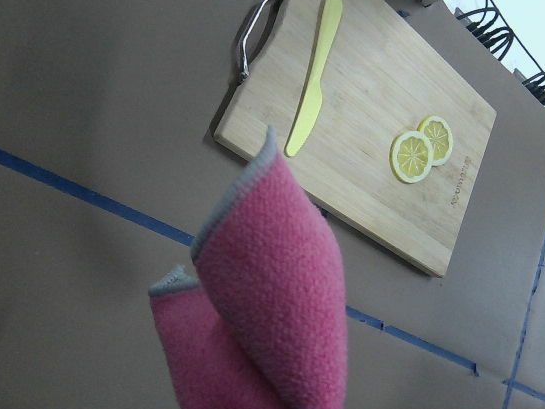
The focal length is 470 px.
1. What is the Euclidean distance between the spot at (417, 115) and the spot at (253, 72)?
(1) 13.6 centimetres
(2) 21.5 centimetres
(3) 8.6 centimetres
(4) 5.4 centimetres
2
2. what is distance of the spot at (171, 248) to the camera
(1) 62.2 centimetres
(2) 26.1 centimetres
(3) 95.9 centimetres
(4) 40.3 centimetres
4
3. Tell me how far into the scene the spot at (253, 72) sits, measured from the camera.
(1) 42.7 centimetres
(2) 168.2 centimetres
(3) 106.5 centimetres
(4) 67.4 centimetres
1
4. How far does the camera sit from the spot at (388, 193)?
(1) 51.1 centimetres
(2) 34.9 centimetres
1
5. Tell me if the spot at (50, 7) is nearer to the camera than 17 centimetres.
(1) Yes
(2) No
2
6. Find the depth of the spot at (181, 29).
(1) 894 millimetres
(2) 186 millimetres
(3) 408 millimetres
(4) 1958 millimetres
3
